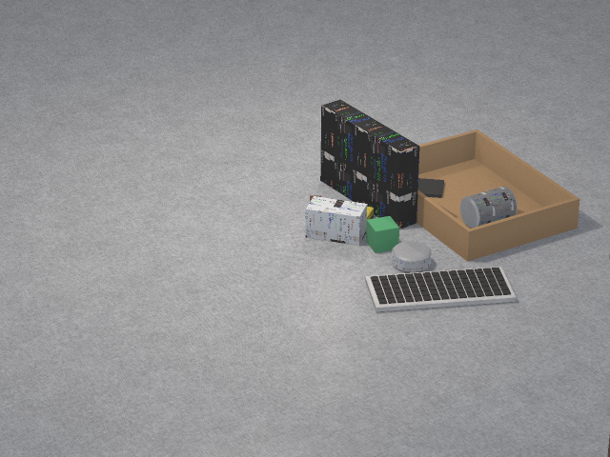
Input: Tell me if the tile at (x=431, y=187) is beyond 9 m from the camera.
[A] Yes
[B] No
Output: B
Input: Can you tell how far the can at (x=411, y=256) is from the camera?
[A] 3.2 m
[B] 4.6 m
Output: B
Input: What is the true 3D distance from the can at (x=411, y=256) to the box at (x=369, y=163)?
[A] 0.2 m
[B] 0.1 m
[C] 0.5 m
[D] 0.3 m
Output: D
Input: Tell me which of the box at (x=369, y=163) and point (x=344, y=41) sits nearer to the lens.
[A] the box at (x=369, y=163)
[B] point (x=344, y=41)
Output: A
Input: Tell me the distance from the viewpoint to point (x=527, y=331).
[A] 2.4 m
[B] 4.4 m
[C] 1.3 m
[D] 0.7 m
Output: B
